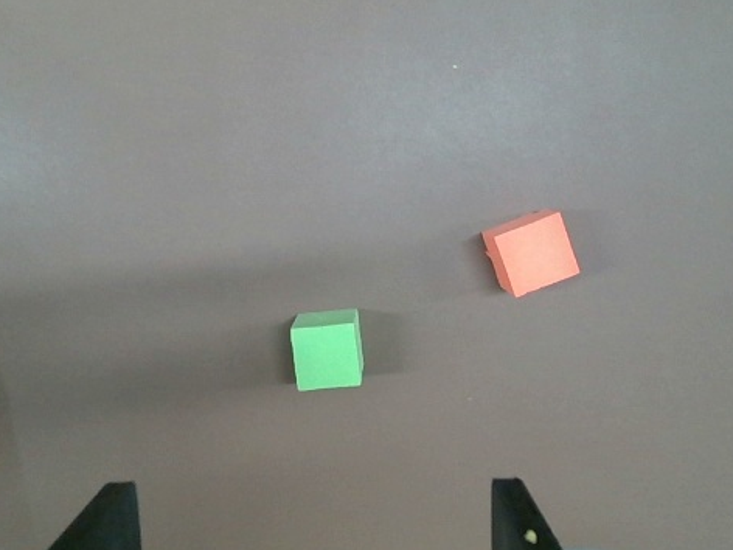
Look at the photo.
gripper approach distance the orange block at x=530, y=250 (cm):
37.1
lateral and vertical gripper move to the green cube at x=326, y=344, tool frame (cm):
left: 1.2, then down: 5.2
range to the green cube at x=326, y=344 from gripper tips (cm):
38.5
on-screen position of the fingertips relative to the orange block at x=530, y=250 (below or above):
below
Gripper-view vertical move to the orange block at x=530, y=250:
up
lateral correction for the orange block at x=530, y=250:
right
